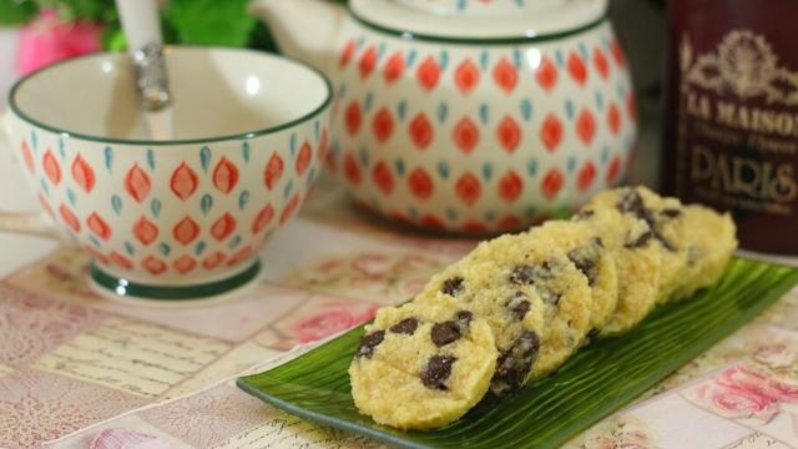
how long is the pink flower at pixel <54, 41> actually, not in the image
1.6 inches

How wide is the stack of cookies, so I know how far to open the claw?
1.9 inches

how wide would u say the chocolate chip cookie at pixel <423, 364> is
2.0 inches

